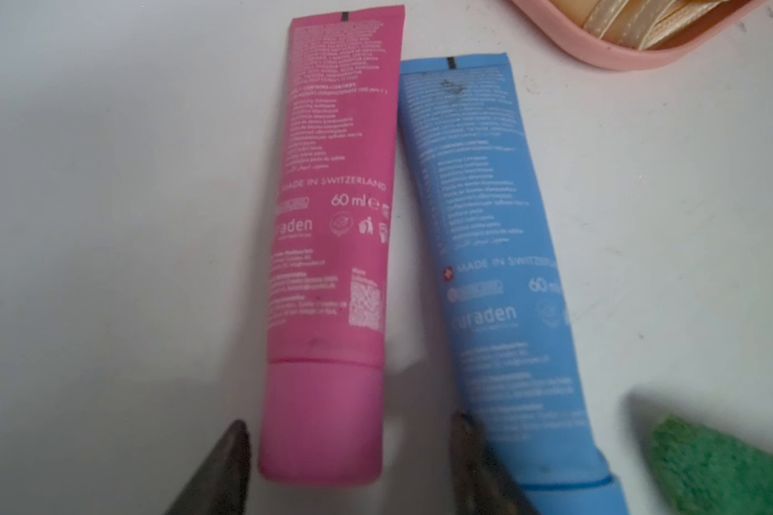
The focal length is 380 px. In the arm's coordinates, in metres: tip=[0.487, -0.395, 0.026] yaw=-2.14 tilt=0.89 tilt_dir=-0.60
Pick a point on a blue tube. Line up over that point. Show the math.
Blue tube: pixel (490, 254)
Where the gripper would land: (346, 435)
Error right in the image ≈ 0.037 m
Error up in the image ≈ 0.040 m
Image right, in the arm's axes = (cos(yaw), sin(yaw)) = (cos(-2.14), sin(-2.14)) = (-0.539, -0.842)
Image up, in the arm's axes = (-sin(yaw), cos(yaw)) = (0.842, -0.539)
Move = error right · image right + error up · image up = 0.037 · (-0.539, -0.842) + 0.040 · (0.842, -0.539) = (0.014, -0.053) m
New position = tip + move = (0.487, -0.395) + (0.014, -0.053) = (0.501, -0.448) m
Length of the move = √(0.014² + (-0.053)²) = 0.055 m
Lined up before moving (within 0.02 m)? 0.055 ≥ 0.02, so no
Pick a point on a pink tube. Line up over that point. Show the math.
Pink tube: pixel (332, 218)
Where the gripper would land: (346, 435)
Error right in the image ≈ -0.004 m
Error up in the image ≈ 0.049 m
Image right, in the arm's axes = (cos(yaw), sin(yaw)) = (cos(-2.14), sin(-2.14)) = (-0.539, -0.842)
Image up, in the arm's axes = (-sin(yaw), cos(yaw)) = (0.842, -0.539)
Move = error right · image right + error up · image up = -0.004 · (-0.539, -0.842) + 0.049 · (0.842, -0.539) = (0.043, -0.023) m
New position = tip + move = (0.487, -0.395) + (0.043, -0.023) = (0.530, -0.418) m
Length of the move = √(0.043² + (-0.023)²) = 0.049 m
Lined up before moving (within 0.02 m)? 0.049 ≥ 0.02, so no
